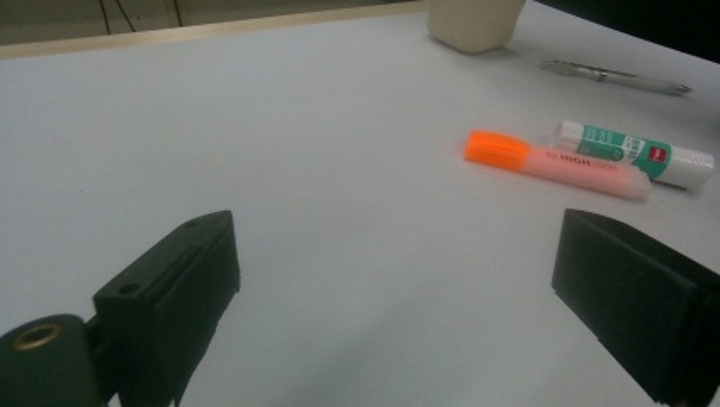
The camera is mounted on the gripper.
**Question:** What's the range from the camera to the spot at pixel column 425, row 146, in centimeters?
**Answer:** 26.8 cm

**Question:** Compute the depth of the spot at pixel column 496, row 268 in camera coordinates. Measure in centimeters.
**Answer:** 19.2 cm

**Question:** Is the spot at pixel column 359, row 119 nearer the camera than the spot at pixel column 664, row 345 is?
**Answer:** No

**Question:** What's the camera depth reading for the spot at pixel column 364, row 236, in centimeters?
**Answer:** 20.0 cm

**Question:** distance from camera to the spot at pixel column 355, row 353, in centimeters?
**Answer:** 15.3 cm

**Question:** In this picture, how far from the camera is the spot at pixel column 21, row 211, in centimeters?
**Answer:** 19.3 cm

